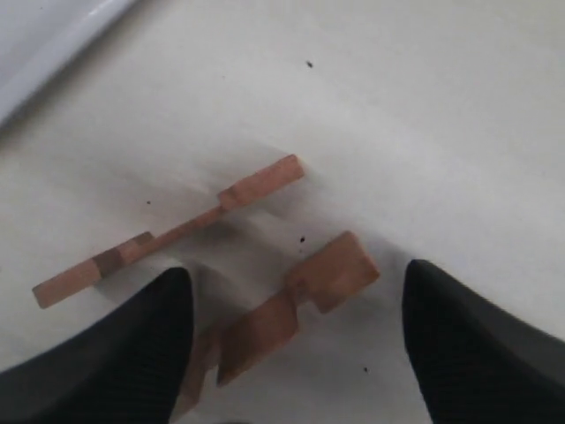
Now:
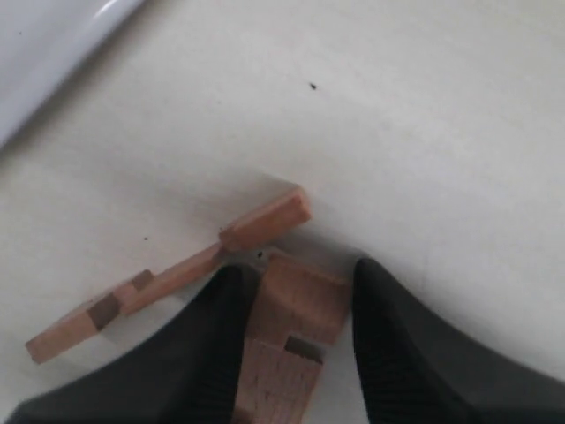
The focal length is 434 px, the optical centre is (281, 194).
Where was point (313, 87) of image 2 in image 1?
[310, 65]
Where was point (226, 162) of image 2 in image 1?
[227, 131]
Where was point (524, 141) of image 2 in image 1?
[498, 120]
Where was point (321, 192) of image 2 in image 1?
[314, 162]
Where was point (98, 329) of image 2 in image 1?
[102, 277]
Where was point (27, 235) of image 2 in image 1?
[35, 196]
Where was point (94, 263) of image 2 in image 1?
[98, 224]
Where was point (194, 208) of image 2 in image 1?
[195, 174]
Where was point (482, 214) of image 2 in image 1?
[460, 186]
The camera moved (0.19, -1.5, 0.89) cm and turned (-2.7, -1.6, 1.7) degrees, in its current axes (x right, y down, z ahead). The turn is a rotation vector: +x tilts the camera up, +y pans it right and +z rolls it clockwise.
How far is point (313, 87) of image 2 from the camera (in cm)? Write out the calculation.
In image 1: (310, 65)
Lens distortion: small
Corrected for the turn = (310, 65) rotated by (2.7, 1.6, -1.7) degrees = (319, 41)
Disparity in y = 41 - 87 = -46 px
Pixels from centre = 41 - 194 = -153 px
Depth = (focal length · move down - pixels from centre · move ahead) / disparity = (434 · (-1.5) - (-153) · 0.89) / (-46) = (-651 - (-136.17)) / (-46) = -514.83 / (-46) = 11.2 cm
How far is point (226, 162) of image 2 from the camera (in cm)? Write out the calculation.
In image 1: (227, 131)
Lens distortion: small
Corrected for the turn = (227, 131) rotated by (2.7, 1.6, -1.7) degrees = (237, 112)
Disparity in y = 112 - 162 = -50 px
Pixels from centre = 112 - 194 = -82 px
Depth = (focal length · move down - pixels from centre · move ahead) / disparity = (434 · (-1.5) - (-82) · 0.89) / (-50) = (-651 - (-72.98)) / (-50) = -578.02 / (-50) = 11.6 cm
